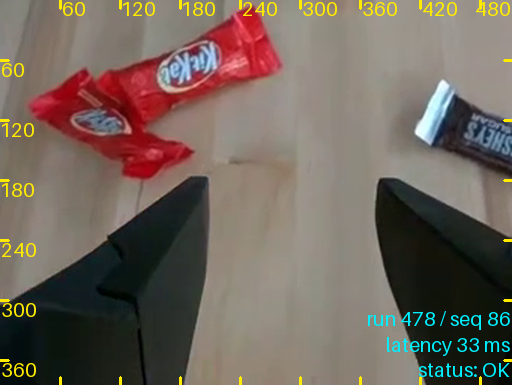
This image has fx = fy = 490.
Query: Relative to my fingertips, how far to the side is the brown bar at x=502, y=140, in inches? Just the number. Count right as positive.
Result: 4.1
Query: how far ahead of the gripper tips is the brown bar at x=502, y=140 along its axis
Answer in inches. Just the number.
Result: 4.5
